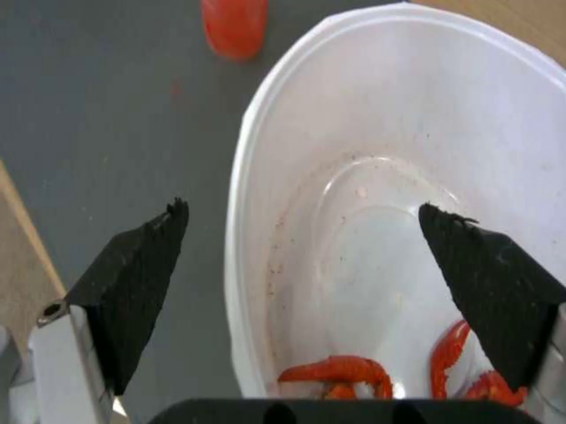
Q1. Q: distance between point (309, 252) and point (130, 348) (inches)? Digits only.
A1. 5.9

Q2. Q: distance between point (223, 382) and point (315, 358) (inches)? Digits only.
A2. 2.5

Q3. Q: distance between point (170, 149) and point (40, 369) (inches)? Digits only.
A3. 7.9

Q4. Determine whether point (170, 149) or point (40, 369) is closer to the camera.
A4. point (40, 369)

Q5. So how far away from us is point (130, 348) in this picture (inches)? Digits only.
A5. 3.3

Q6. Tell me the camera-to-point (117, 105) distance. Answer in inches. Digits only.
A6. 9.9

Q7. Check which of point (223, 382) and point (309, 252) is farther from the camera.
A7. point (309, 252)

